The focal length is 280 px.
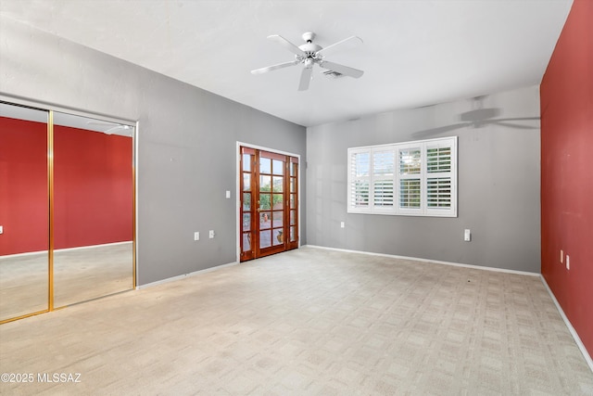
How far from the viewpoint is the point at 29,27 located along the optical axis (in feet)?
8.73

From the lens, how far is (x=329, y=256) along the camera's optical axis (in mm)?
5414

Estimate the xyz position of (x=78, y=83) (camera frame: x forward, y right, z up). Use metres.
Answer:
(3.00, -2.37, 1.24)

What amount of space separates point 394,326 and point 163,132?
3632 mm

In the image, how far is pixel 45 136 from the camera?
9.70 ft

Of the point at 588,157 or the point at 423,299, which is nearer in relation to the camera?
the point at 588,157

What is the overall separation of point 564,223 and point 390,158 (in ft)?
9.71

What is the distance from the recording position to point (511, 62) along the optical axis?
3.35 metres

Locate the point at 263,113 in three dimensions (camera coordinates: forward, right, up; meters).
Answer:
(5.36, -0.64, 1.64)

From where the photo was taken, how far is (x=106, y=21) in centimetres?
259

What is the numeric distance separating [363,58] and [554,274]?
327 cm

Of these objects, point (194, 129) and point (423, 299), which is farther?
point (194, 129)

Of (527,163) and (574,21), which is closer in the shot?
(574,21)

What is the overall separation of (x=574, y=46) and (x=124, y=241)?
5.09m

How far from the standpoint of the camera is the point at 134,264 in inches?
138

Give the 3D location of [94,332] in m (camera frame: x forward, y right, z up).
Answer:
(2.40, -1.75, -1.17)

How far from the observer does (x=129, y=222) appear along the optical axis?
3.56 meters

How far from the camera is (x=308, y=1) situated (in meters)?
2.30

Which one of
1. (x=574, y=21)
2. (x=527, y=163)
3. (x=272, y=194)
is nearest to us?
(x=574, y=21)

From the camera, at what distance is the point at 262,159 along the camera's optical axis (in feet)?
17.6

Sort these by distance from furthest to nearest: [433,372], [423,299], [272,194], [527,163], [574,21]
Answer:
[272,194] > [527,163] > [423,299] > [574,21] > [433,372]

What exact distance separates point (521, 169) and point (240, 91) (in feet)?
14.5

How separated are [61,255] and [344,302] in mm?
3225
